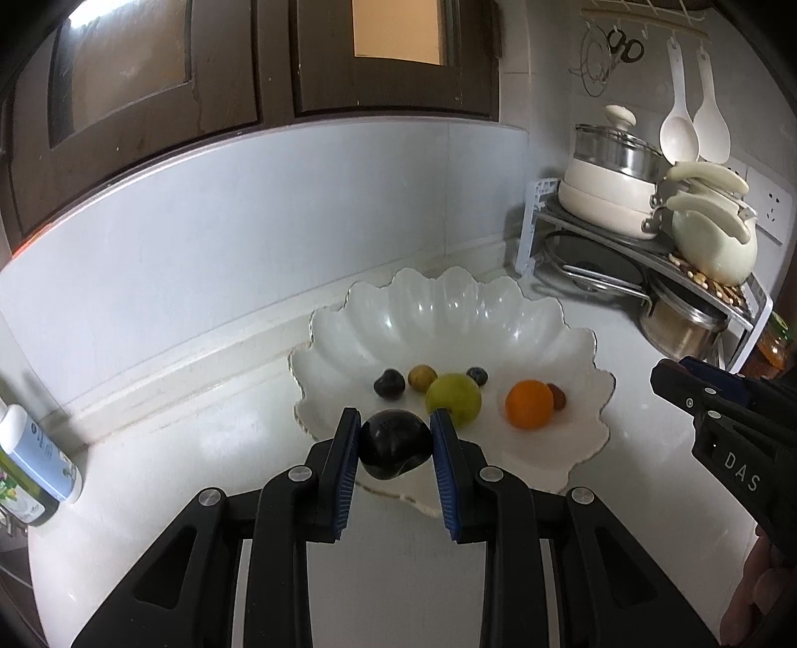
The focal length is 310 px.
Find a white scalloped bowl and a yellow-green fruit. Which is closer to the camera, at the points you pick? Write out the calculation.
White scalloped bowl: pixel (452, 322), depth ≈ 35.3 cm
Yellow-green fruit: pixel (455, 392), depth ≈ 24.0 cm
Depths: 24.0 < 35.3
Answer: yellow-green fruit
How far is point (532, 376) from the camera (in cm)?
29.7
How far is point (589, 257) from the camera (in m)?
0.487
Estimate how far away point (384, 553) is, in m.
0.186
